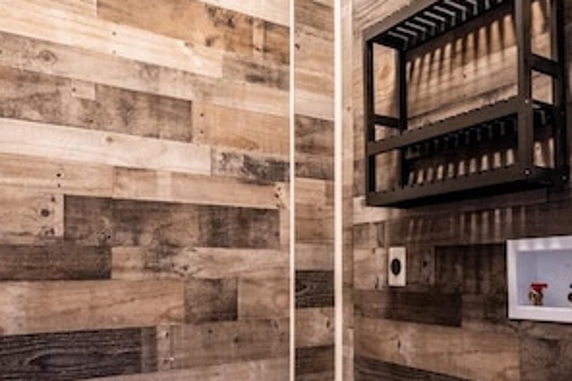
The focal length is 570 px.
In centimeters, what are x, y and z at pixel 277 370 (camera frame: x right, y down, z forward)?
(-3, 62, 195)

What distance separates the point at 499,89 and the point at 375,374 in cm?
101

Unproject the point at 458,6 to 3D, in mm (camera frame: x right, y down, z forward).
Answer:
(482, -503, 1590)

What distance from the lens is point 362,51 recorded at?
198 centimetres

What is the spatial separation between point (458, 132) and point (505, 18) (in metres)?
0.32

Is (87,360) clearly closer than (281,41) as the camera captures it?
Yes

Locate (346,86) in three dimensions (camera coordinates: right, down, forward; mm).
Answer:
(234, -372, 2142)

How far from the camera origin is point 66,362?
5.63 feet

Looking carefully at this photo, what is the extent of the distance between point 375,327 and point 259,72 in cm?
95

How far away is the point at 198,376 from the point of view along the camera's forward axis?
1840mm

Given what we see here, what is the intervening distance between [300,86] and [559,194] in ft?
3.55

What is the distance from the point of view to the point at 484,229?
1.50 meters

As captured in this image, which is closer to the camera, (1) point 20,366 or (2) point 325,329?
(1) point 20,366

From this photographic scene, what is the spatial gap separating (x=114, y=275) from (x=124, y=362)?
257 mm

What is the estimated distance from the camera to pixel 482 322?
57.8 inches

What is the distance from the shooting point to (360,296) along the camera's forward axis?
1986 mm

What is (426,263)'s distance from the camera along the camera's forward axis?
5.57 ft

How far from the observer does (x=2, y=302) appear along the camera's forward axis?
5.51 ft

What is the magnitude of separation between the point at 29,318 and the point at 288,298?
754 mm

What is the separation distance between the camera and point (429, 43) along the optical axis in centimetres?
177
